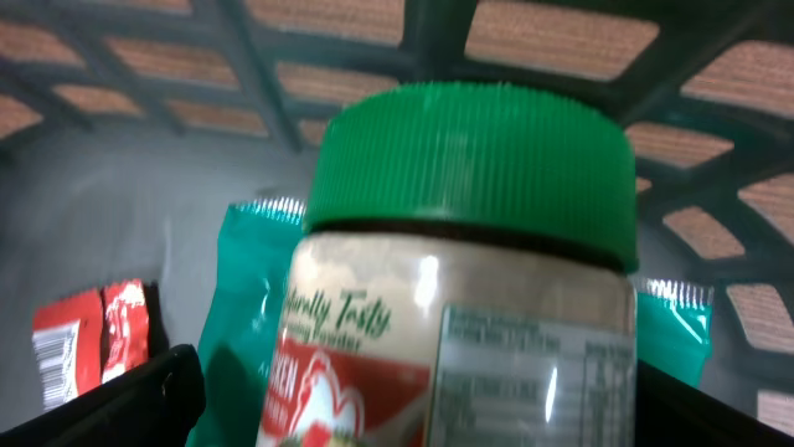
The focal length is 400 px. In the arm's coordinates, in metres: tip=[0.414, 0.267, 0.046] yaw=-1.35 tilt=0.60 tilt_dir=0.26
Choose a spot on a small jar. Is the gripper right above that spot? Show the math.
Small jar: pixel (455, 335)
Where the gripper would land: (394, 367)
Error right in the picture ≈ 0.009 m
Error up in the picture ≈ 0.013 m
Picture right, in the arm's axes = (cos(yaw), sin(yaw)) = (cos(-1.35), sin(-1.35)) = (0.219, -0.976)
Picture up, in the arm's axes = (-sin(yaw), cos(yaw)) = (0.976, 0.219)
Move = error right * picture right + error up * picture up = 0.009 * (0.219, -0.976) + 0.013 * (0.976, 0.219) = (0.015, -0.006) m
New position = tip + move = (0.414, 0.267) + (0.015, -0.006) = (0.429, 0.261) m
Distance to move = sqrt(0.015^2 + (-0.006)^2) = 0.016 m
Lined up (within 0.02 m)? 0.016 < 0.02, so yes
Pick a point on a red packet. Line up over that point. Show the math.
Red packet: pixel (67, 322)
Where the gripper would land: (394, 367)
Error right in the picture ≈ -0.098 m
Error up in the picture ≈ 0.008 m
Picture right, in the arm's axes = (cos(yaw), sin(yaw)) = (cos(-1.35), sin(-1.35)) = (0.219, -0.976)
Picture up, in the arm's axes = (-sin(yaw), cos(yaw)) = (0.976, 0.219)
Move = error right * picture right + error up * picture up = -0.098 * (0.219, -0.976) + 0.008 * (0.976, 0.219) = (-0.014, 0.097) m
New position = tip + move = (0.414, 0.267) + (-0.014, 0.097) = (0.400, 0.364) m
Distance to move = sqrt((-0.014)^2 + 0.097^2) = 0.098 m
Lined up to begin with (within 0.02 m)? 0.098 >= 0.02, so no
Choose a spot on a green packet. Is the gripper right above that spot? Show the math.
Green packet: pixel (261, 235)
Where the gripper would land: (394, 367)
Error right in the picture ≈ -0.040 m
Error up in the picture ≈ 0.033 m
Picture right, in the arm's axes = (cos(yaw), sin(yaw)) = (cos(-1.35), sin(-1.35)) = (0.219, -0.976)
Picture up, in the arm's axes = (-sin(yaw), cos(yaw)) = (0.976, 0.219)
Move = error right * picture right + error up * picture up = -0.040 * (0.219, -0.976) + 0.033 * (0.976, 0.219) = (0.023, 0.046) m
New position = tip + move = (0.414, 0.267) + (0.023, 0.046) = (0.437, 0.313) m
Distance to move = sqrt(0.023^2 + 0.046^2) = 0.051 m
Lined up (within 0.02 m)? 0.051 >= 0.02, so no
